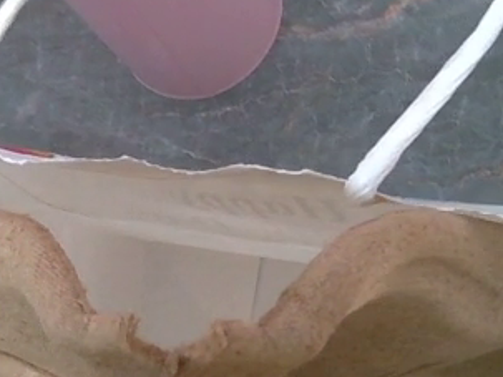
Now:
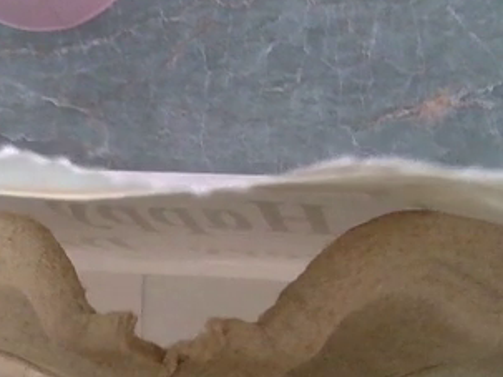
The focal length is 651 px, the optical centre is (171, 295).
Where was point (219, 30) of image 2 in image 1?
[330, 101]
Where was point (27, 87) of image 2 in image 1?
[171, 142]
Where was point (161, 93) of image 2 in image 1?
[278, 150]
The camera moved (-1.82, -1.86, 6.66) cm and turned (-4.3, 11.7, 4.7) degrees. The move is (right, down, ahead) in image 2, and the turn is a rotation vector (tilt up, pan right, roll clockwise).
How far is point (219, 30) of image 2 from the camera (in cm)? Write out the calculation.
In image 1: (330, 101)
Lens distortion: small
Corrected for the turn = (330, 101) rotated by (4.3, -11.7, -4.7) degrees = (178, 45)
Parallax in x = 178 - 219 = -41 px
Pixels from centre = 178 - 171 = 7 px
Depth = (focal length * move right - pixels from centre * move ahead) / parallax = (651 * (-1.82) - 7 * 6.66) / (-41) = (-1184.82 - 46.62) / (-41) = -1231.44 / (-41) = 30.0 cm
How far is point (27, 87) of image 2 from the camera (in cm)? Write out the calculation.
In image 1: (171, 142)
Lens distortion: small
Corrected for the turn = (171, 142) rotated by (4.3, -11.7, -4.7) degrees = (19, 91)
Parallax in x = 19 - 27 = -8 px, too small to triangulate
Estimated depth ~ 32.1 cm
